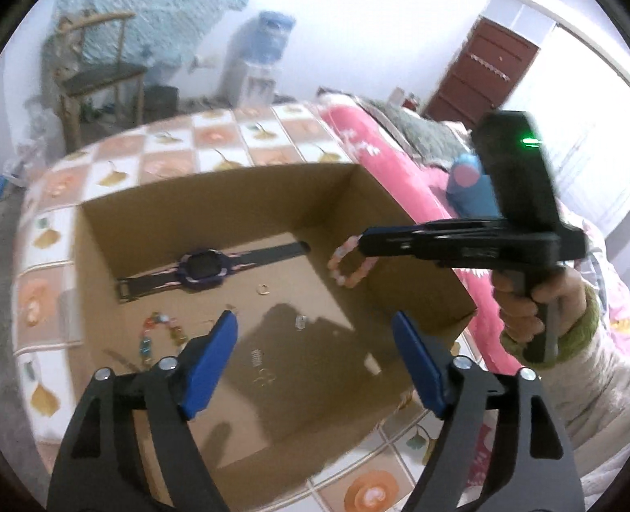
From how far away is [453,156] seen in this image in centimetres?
71.6

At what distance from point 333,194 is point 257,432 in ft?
0.923

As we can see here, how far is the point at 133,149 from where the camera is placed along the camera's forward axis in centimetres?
31.7

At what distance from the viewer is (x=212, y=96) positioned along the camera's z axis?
1432 millimetres

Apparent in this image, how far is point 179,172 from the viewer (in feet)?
1.067

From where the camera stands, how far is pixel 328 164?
26.1cm

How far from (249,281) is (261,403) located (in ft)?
0.425

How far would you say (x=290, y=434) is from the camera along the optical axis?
0.609 ft

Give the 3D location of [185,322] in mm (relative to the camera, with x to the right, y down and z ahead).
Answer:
(-125, 64, 213)

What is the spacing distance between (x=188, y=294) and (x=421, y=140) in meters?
0.672

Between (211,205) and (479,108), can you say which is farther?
(479,108)

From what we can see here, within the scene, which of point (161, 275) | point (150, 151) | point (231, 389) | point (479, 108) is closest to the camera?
point (231, 389)

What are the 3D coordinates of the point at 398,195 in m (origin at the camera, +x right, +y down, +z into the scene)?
(0.169, -0.121, 0.475)

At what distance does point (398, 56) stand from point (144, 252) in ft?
8.404

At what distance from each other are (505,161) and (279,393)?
0.861 feet

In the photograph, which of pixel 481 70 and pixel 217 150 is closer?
pixel 217 150

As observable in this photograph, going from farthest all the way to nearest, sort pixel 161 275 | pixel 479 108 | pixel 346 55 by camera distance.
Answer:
pixel 479 108, pixel 346 55, pixel 161 275

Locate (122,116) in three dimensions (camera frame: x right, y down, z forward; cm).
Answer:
(-115.7, -83.0, 98.3)

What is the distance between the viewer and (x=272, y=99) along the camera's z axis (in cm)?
151.5

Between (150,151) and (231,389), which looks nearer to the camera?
(231,389)

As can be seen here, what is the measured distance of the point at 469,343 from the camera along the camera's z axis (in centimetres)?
31.8

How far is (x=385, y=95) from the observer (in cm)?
208.5

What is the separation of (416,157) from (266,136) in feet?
1.272
